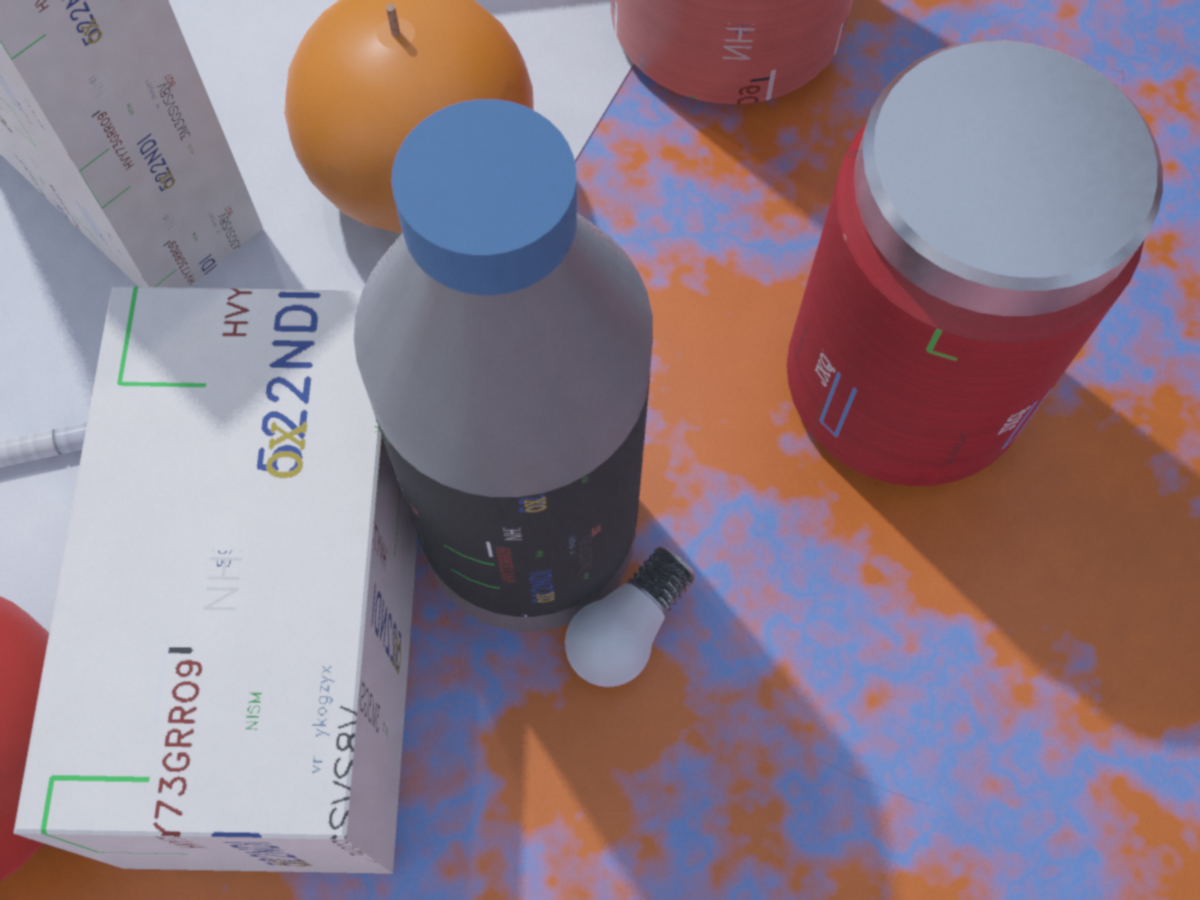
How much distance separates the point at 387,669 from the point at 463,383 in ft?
0.355

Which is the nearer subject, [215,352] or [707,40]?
[215,352]

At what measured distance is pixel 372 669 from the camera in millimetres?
306

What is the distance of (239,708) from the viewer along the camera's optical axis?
0.940 feet

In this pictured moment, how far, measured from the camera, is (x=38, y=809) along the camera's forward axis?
27.8 centimetres

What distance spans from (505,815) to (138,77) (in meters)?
0.206

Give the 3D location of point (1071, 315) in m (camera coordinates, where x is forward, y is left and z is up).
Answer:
(0.298, -0.103, 0.029)

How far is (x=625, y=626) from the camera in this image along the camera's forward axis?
346 mm

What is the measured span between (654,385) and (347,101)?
117 mm

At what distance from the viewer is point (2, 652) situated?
0.305 metres

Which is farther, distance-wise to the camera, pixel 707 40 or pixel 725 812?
pixel 707 40

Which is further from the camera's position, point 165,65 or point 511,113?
point 165,65

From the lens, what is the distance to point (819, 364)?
35.4 cm

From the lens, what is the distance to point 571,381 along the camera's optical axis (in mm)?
249

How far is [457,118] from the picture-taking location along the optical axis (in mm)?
225

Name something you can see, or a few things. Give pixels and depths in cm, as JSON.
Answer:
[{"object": "box", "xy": [227, 598], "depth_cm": 29.6}, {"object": "jar", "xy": [968, 257], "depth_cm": 28.3}]

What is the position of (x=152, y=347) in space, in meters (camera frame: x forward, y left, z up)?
(0.319, 0.105, 0.024)

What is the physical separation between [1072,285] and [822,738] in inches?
5.45
